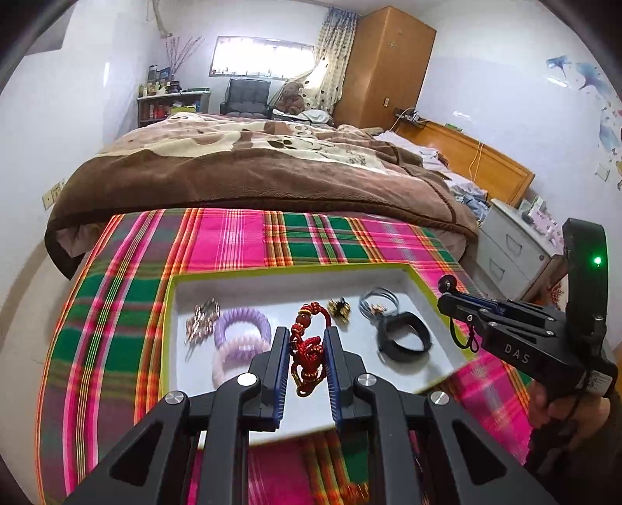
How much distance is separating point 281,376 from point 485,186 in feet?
5.501

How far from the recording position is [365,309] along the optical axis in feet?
0.838

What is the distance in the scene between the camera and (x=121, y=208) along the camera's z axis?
0.486 meters

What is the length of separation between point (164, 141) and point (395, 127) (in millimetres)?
2105

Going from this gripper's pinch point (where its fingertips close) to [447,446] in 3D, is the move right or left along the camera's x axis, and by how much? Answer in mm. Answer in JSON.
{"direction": "right", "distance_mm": 36}

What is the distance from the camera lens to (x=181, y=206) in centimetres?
55.2

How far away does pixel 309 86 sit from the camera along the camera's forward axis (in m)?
2.130

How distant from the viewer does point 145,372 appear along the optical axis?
6.02 inches

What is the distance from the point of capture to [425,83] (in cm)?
157.9

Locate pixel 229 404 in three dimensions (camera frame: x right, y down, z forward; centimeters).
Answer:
(-2.3, 4.0, 6.0)

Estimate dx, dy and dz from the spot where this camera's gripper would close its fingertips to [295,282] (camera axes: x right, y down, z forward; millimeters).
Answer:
(-13, -24, 120)

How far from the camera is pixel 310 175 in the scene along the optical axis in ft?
2.386

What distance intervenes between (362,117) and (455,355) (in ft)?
7.429

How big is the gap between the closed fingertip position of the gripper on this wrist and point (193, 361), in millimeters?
113

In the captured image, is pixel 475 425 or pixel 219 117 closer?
pixel 475 425

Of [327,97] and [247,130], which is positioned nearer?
[247,130]

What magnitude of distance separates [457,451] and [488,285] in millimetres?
1155

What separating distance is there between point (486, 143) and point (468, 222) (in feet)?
2.966

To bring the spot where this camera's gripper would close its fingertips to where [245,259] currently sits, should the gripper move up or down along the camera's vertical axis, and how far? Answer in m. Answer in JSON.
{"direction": "up", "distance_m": 0.050}

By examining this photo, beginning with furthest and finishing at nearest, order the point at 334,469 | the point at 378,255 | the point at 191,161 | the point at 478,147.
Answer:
the point at 478,147 → the point at 191,161 → the point at 378,255 → the point at 334,469

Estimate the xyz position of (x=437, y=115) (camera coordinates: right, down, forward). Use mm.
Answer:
(1141, -1380, 1544)

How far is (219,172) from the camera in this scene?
615mm

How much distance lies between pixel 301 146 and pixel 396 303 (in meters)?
0.911

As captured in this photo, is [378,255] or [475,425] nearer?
[475,425]

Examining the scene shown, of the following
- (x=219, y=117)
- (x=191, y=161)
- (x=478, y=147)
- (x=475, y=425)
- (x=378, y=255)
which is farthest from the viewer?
(x=219, y=117)

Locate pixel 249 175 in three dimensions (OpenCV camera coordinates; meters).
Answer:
(-0.170, -0.279, 0.640)

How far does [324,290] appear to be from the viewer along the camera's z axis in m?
0.266
